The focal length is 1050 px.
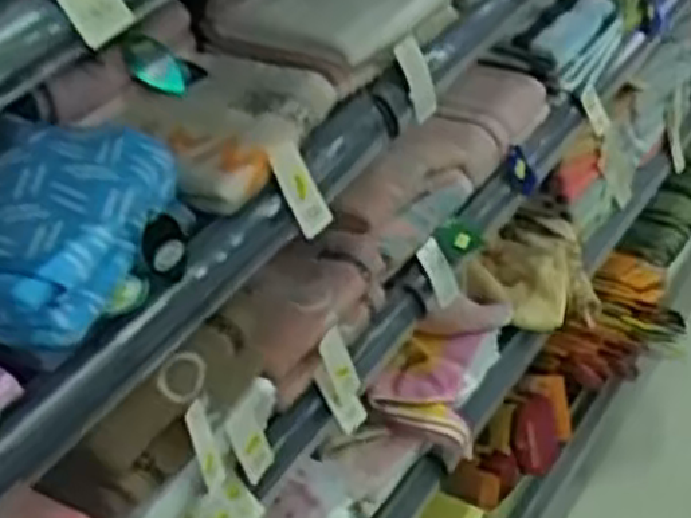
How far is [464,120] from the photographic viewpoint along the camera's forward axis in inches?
54.19

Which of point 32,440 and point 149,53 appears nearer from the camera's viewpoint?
point 32,440

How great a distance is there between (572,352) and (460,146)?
62.7cm

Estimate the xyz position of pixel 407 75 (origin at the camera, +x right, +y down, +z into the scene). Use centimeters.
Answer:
(6.6, -18.0, 107.5)

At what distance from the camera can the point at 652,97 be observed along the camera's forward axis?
189.2cm

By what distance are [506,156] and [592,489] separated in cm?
75.4

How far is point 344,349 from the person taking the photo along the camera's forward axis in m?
1.124

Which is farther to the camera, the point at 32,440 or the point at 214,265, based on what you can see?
the point at 214,265

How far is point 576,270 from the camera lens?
1707 mm

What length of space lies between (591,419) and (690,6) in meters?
0.773

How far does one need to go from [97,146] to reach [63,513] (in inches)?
11.69

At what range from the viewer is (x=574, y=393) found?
5.697 ft

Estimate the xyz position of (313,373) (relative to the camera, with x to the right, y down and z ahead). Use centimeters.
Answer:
(-3.0, 11.9, 109.4)

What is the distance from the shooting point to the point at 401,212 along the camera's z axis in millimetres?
1268

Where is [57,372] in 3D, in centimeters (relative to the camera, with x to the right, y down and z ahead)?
(-20.0, 8.3, 78.7)

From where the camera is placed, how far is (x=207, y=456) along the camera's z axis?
37.47 inches

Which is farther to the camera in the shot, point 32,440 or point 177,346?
point 177,346

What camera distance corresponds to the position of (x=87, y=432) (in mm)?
885

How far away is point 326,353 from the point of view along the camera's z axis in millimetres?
1101

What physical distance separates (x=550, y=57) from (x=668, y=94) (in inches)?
23.62

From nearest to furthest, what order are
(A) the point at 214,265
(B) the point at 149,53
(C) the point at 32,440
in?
(C) the point at 32,440, (A) the point at 214,265, (B) the point at 149,53

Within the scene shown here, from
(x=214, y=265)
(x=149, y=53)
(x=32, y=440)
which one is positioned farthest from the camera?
(x=149, y=53)

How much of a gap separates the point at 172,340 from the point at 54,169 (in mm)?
174
